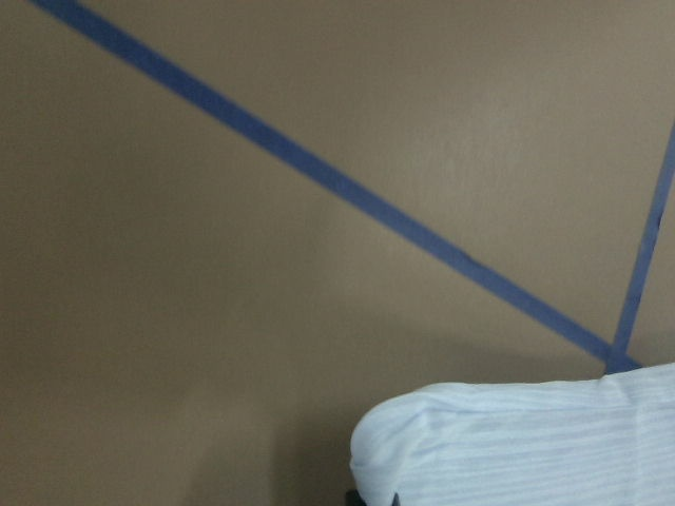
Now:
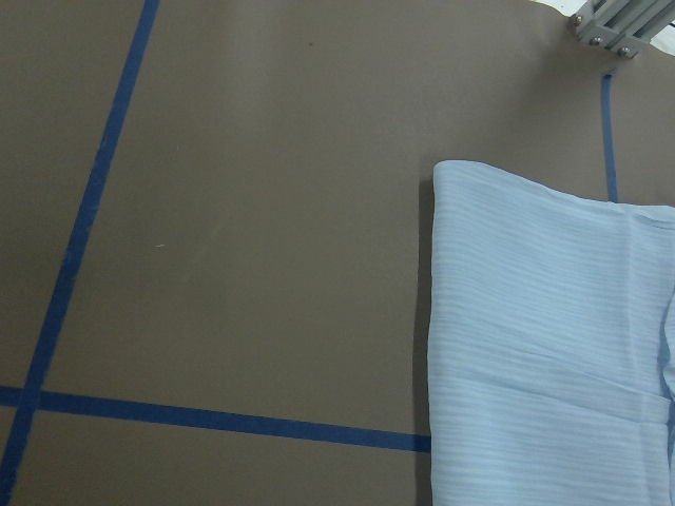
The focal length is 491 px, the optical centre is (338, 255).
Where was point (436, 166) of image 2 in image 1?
out of view
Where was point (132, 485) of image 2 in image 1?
out of view
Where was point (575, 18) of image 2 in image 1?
out of view
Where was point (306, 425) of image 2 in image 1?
[169, 67]
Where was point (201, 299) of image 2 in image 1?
out of view
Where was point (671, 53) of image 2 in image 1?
out of view
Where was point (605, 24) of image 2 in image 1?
out of view
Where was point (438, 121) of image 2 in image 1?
out of view
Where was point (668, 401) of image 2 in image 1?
out of view
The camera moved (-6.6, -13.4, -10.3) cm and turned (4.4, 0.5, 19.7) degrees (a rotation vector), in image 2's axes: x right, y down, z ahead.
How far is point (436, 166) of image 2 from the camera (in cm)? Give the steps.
Match in image 1: out of view, so can't triangulate
Depth ≈ 36.8 cm
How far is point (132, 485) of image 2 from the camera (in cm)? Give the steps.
Match in image 1: out of view, so can't triangulate
Depth ≈ 26.3 cm
